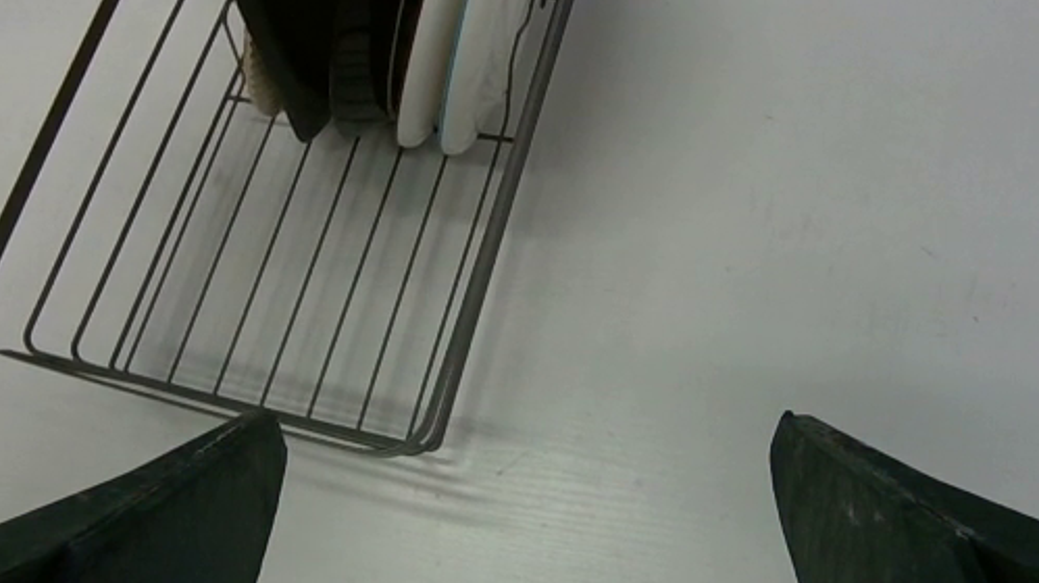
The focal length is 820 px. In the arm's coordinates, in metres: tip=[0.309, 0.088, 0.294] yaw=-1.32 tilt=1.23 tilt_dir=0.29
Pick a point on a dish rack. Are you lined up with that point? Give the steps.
Dish rack: pixel (184, 255)
Spot straight below the gripper: (610, 560)
Error right in the image ≈ -0.262 m
Error up in the image ≈ 0.190 m
Image right, in the arm's axes = (cos(yaw), sin(yaw)) = (cos(-1.32), sin(-1.32)) = (0.248, -0.969)
Image up, in the arm's axes = (-sin(yaw), cos(yaw)) = (0.969, 0.248)
Move = error right × image right + error up × image up = -0.262 × (0.248, -0.969) + 0.190 × (0.969, 0.248) = (0.119, 0.301) m
Goal = tip + move = (0.309, 0.088) + (0.119, 0.301) = (0.428, 0.389) m
Distance to move = √(0.119² + 0.301²) = 0.324 m
Lined up (within 0.02 m)? 0.324 ≥ 0.02, so no
